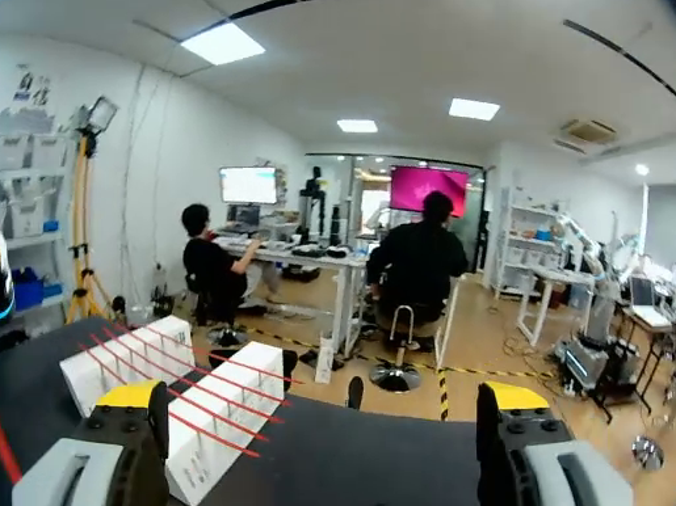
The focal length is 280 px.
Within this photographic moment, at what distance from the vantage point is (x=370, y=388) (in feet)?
5.467

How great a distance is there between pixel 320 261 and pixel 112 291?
207.9 cm

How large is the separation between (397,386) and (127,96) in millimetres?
3458

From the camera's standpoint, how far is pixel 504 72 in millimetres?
1877

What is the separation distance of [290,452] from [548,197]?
494.1 centimetres

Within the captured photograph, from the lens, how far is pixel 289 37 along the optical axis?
1.881 m

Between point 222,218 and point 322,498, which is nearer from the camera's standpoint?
point 322,498

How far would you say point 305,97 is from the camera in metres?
3.400

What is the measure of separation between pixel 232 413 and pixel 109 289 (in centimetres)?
264.5

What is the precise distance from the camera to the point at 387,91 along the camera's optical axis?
2.983 meters

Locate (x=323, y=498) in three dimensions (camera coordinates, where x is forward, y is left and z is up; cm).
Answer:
(24.6, 1.3, -31.0)

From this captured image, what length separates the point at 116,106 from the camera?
125.2cm

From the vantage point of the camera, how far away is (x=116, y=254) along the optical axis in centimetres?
203.4

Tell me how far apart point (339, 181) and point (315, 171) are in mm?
1518

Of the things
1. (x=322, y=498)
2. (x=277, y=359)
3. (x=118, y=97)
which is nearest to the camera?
(x=322, y=498)

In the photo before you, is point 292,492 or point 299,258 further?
point 299,258

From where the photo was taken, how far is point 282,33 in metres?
1.808

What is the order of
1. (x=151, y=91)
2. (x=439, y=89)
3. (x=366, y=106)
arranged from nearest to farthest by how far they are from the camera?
(x=151, y=91)
(x=439, y=89)
(x=366, y=106)

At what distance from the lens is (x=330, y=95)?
10.788 feet

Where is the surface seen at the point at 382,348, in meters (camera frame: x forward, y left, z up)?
(2.232, -0.385, -0.802)

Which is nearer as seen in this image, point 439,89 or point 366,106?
point 439,89

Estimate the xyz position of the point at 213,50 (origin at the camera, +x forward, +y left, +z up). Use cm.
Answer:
(192.7, 115.3, 197.8)

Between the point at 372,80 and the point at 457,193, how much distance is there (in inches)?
71.10
